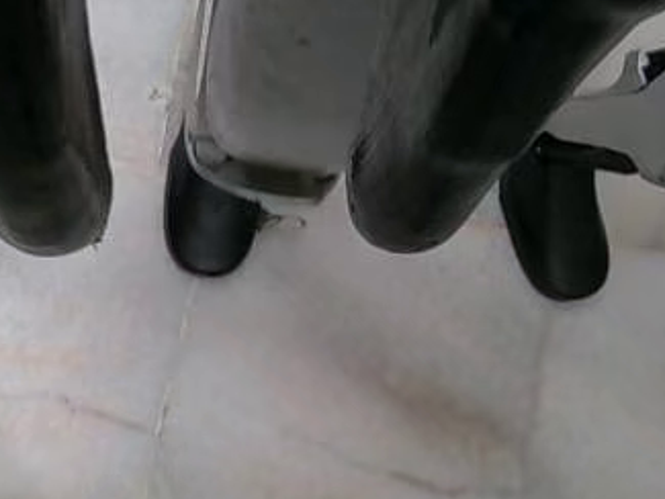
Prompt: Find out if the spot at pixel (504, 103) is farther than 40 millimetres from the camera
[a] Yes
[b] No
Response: a

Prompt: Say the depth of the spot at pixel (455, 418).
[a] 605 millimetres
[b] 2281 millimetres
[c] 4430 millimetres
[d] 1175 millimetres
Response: a

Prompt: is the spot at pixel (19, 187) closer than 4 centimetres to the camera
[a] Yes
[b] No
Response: b

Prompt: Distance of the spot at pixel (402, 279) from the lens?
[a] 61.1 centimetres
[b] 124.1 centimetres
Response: a

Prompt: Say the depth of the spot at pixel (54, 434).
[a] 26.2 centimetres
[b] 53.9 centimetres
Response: b

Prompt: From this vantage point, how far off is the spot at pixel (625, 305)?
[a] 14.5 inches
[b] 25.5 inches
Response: b

